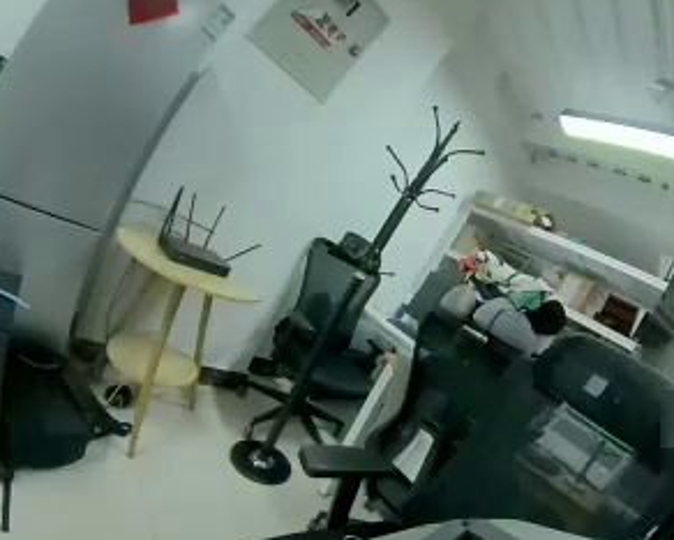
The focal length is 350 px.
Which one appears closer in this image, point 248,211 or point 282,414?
point 282,414

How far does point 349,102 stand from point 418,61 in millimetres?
507

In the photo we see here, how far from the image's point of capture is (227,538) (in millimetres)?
1062

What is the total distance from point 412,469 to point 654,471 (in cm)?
70.5

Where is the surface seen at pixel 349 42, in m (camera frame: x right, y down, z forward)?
(-0.003, -1.128, 1.692)

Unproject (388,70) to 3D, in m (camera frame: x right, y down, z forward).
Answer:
(0.219, -1.093, 1.853)

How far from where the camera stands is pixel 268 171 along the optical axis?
1772 millimetres

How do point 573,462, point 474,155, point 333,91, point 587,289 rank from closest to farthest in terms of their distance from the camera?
point 573,462, point 333,91, point 587,289, point 474,155

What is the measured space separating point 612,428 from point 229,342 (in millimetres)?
1862

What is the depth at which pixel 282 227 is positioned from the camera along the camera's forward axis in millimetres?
1918

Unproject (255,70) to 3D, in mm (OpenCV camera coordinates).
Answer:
(-398, -875, 1567)

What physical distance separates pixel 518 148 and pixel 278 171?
7.583 ft

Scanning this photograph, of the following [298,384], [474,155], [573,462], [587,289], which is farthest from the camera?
[474,155]

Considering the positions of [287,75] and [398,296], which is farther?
[398,296]

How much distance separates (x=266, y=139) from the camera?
67.43 inches

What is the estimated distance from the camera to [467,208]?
108.46 inches

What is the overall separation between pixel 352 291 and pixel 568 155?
2.750 m

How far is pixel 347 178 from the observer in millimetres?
2006

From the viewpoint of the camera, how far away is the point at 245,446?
62.29 inches

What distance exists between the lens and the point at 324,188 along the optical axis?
195.3cm

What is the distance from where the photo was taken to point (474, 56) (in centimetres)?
227.5

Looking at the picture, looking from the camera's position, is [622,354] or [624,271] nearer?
[622,354]

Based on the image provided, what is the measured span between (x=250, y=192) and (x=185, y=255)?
22.74 inches
